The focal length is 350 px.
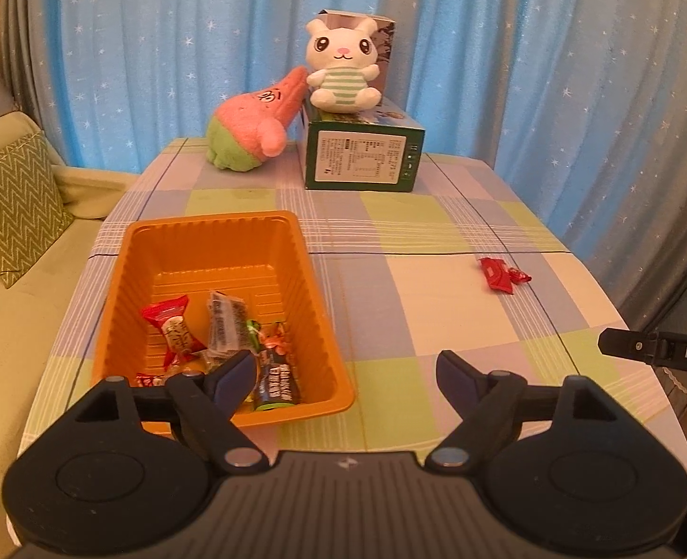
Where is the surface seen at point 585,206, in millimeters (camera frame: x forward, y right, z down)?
(952, 796, -234)

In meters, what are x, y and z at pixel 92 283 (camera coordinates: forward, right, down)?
(0.377, -0.326, 0.007)

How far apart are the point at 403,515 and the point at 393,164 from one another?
606 mm

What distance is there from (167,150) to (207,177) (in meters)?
0.192

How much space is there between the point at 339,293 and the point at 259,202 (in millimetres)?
230

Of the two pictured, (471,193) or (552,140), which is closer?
(471,193)

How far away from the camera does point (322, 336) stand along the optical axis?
0.299 m

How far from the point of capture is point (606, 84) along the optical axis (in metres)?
0.664

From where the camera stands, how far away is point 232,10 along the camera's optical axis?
67.2 centimetres

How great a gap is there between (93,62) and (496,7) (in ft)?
4.002

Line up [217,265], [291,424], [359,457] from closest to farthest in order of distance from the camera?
[359,457] < [291,424] < [217,265]

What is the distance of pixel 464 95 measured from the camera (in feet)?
2.641

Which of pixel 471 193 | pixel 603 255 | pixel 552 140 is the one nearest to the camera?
pixel 471 193

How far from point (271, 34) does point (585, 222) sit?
1.131 meters

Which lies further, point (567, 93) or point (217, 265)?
point (567, 93)

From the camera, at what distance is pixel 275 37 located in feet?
2.481

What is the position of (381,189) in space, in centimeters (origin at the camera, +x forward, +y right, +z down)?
(62.7, 6.9, -16.3)

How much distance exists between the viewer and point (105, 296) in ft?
1.210

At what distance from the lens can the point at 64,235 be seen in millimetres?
910

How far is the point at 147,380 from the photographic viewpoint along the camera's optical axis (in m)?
0.283

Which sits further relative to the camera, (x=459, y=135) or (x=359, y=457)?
(x=459, y=135)

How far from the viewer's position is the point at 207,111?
0.874 m

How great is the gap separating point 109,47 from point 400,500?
1303mm
